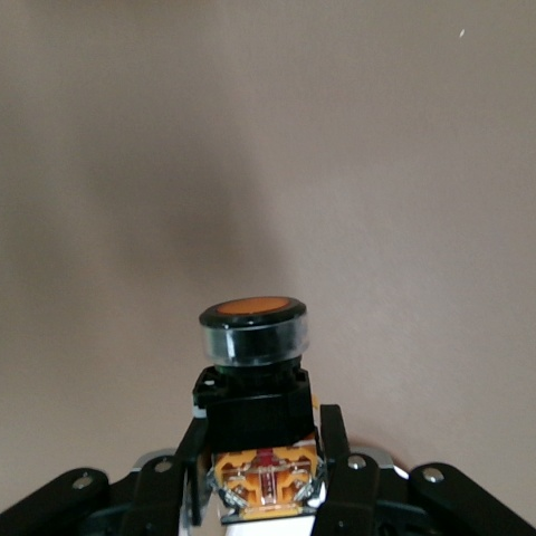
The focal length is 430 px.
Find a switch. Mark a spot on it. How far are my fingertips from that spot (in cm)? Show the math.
Where the fingertips would meet: pixel (268, 427), depth: about 16.4 cm
Switch: pixel (255, 360), depth: about 12.6 cm
Forward = object depth - fingertip depth = 12.6 - 16.4 = -3.8 cm
Right of the fingertips: about -0.1 cm
Down from the fingertips: about -3.4 cm
Total distance = sqrt(forward^2 + right^2 + down^2) = sqrt((-3.8)^2 + (-0.1)^2 + (-3.4)^2) = 5.1 cm
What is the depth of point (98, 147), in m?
0.354
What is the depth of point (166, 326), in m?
0.361
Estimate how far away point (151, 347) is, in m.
0.362
